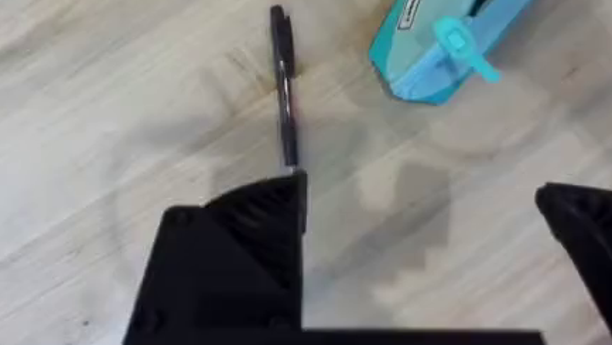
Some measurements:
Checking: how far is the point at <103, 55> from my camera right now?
About 40.0 cm from the camera.

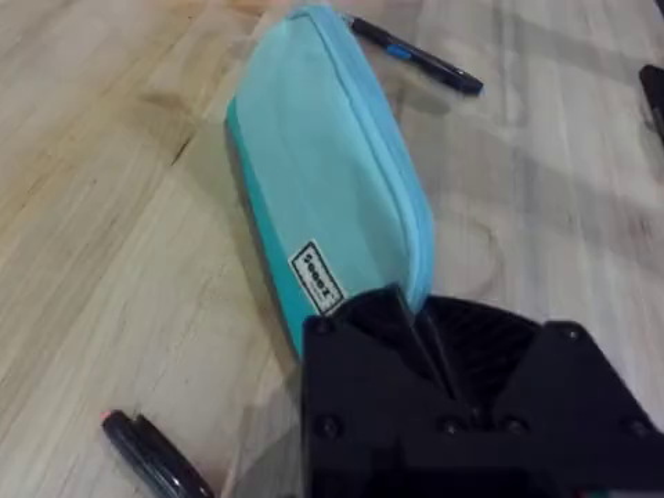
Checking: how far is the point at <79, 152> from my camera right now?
About 29.4 cm from the camera.

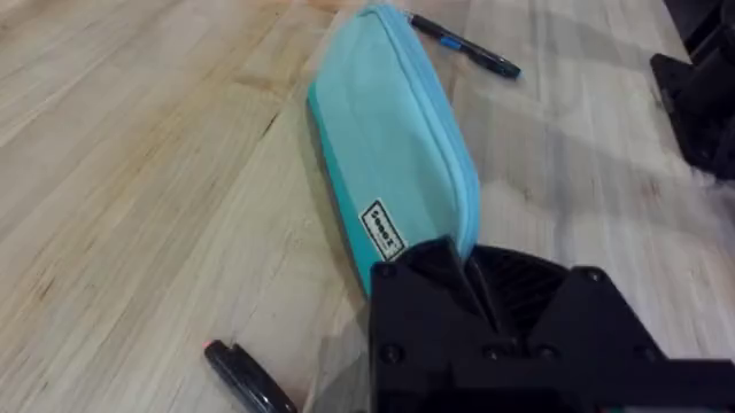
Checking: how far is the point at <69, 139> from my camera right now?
About 27.6 cm from the camera.

